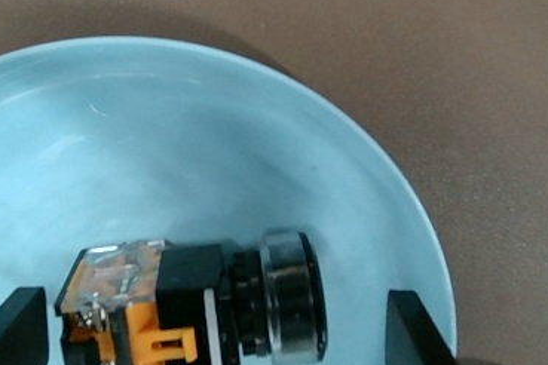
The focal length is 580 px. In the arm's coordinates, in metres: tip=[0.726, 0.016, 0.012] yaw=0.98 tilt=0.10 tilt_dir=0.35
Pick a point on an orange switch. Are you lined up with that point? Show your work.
Orange switch: at (192, 318)
Spot straight below the gripper: (216, 321)
Gap right in the image ≈ -0.006 m
Gap up in the image ≈ 0.013 m
Image right, in the arm's axes = (cos(yaw), sin(yaw)) = (cos(0.98), sin(0.98)) = (0.557, 0.830)
Image up, in the arm's axes = (-sin(yaw), cos(yaw)) = (-0.830, 0.557)
Move = gap right * image right + gap up * image up = -0.006 * (0.557, 0.830) + 0.013 * (-0.830, 0.557) = (-0.014, 0.002) m
New position = tip + move = (0.726, 0.016) + (-0.014, 0.002) = (0.712, 0.018) m
Distance to move = sqrt((-0.014)^2 + 0.002^2) = 0.014 m
Lined up (within 0.02 m)? 0.014 < 0.02, so yes
